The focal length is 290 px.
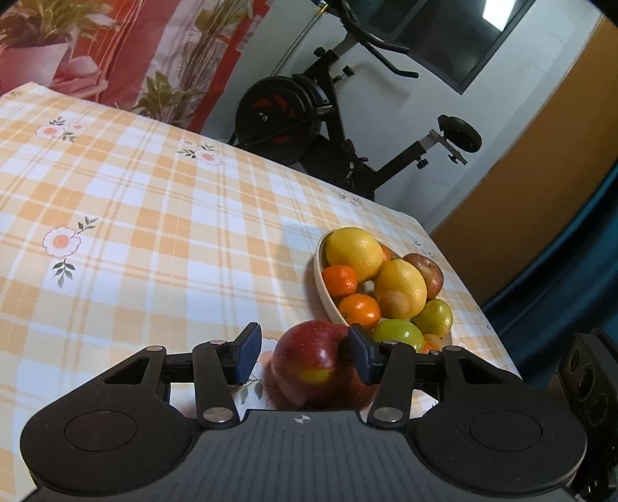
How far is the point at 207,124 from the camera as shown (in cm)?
136.3

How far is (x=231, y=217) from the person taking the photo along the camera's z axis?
28.1 cm

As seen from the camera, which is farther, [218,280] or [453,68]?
[453,68]

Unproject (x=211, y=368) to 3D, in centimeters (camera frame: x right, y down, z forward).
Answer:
(-2.8, 3.3, 8.1)

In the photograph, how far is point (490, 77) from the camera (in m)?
0.97

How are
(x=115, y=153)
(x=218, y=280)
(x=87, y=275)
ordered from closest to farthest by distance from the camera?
1. (x=87, y=275)
2. (x=218, y=280)
3. (x=115, y=153)

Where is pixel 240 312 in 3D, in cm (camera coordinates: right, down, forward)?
(-4.6, 3.7, 20.8)

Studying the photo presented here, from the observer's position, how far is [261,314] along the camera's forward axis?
219 millimetres

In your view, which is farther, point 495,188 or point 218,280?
point 495,188

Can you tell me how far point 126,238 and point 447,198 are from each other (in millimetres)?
1433

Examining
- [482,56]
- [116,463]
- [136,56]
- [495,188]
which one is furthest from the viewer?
[482,56]

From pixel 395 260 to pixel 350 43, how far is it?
119.4cm

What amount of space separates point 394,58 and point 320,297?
4.813ft

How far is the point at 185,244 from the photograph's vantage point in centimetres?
22.2

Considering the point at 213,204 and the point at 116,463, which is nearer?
the point at 116,463

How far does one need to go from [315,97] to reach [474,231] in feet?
2.84

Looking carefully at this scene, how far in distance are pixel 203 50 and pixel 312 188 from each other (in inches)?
22.93

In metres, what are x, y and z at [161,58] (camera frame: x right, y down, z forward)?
(-0.343, -0.494, 0.510)

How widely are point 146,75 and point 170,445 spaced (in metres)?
0.76

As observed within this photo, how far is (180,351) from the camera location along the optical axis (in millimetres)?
160

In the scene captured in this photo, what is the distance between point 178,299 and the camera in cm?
18.5

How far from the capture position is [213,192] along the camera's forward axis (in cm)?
29.4

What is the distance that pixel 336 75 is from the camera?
1093 millimetres
